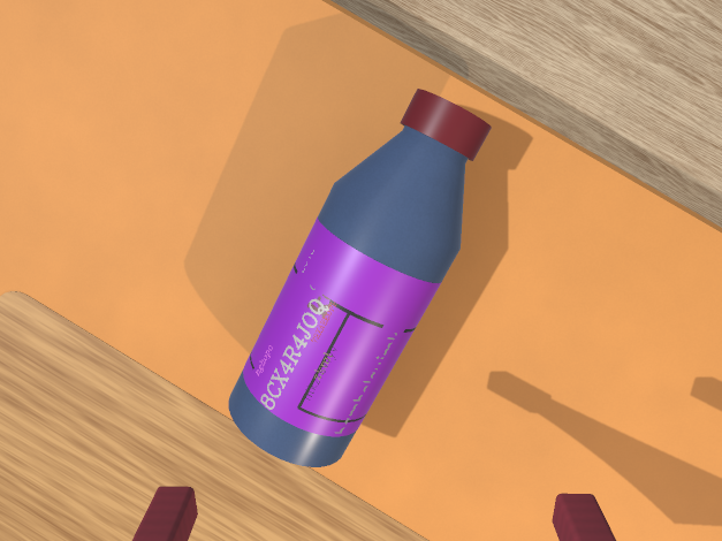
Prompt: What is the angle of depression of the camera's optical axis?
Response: about 77°

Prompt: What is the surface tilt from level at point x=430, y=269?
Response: about 46°

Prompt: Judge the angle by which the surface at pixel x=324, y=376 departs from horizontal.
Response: about 9°

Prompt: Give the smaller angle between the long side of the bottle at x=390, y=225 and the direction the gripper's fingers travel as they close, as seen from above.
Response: about 63°

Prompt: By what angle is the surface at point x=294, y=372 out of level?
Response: about 14°

